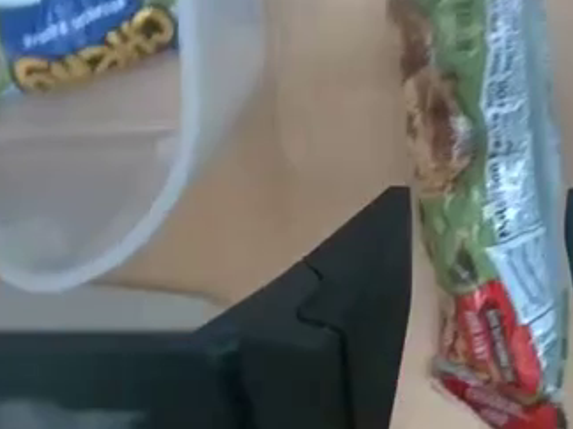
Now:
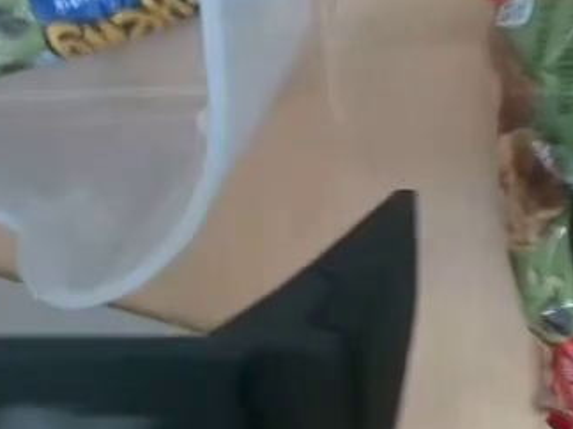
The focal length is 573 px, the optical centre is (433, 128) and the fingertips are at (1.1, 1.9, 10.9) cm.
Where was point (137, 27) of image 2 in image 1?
[102, 62]
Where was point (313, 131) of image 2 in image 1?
[263, 161]
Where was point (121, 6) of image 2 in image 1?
[87, 43]
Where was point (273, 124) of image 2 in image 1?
[227, 154]
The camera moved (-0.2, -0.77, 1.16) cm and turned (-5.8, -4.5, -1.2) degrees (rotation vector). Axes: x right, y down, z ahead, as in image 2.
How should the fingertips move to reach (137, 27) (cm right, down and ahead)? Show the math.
In image 1: (102, 62)
Lens distortion: small
Without the rotation = (102, 62) rotated by (5.8, 4.5, 1.2) degrees = (157, 0)
Shift in y = 0 - 27 = -27 px
Pixels from centre = 0 - 128 = -128 px
Depth = (focal length * move down - pixels from centre * move ahead) / shift = (573 * (-0.77) - (-128) * 1.16) / (-27) = (-441.21 - (-148.48)) / (-27) = -292.73 / (-27) = 10.8 cm
Right of the camera = (x - centre x) * depth / focal length = (137 - 433) * 10.8 / 573 = -5.6 cm
Down from the camera = (y - centre y) * depth / focal length = (27 - 128) * 10.8 / 573 = -1.9 cm
Offset = (right, down, depth) - fingertips = (-5.6, -1.9, 10.8) - (1.1, 1.9, 10.9) = (-6.7, -3.8, -0.1) cm
Between the fingers? no
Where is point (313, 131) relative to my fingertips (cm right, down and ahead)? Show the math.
In image 1: (263, 161)
Lens distortion: small
Without the rotation = (263, 161) rotated by (5.8, 4.5, 1.2) degrees = (311, 100)
Shift in y = 100 - 131 = -31 px
Pixels from centre = 100 - 128 = -28 px
Depth = (focal length * move down - pixels from centre * move ahead) / shift = (573 * (-0.77) - (-28) * 1.16) / (-31) = (-441.21 - (-32.48)) / (-31) = -408.73 / (-31) = 13.2 cm
Right of the camera = (x - centre x) * depth / focal length = (313 - 433) * 13.2 / 573 = -2.8 cm
Down from the camera = (y - centre y) * depth / focal length = (131 - 128) * 13.2 / 573 = 0.1 cm
Offset = (right, down, depth) - fingertips = (-2.8, 0.1, 13.2) - (1.1, 1.9, 10.9) = (-3.9, -1.8, 2.3) cm
Between the fingers? no
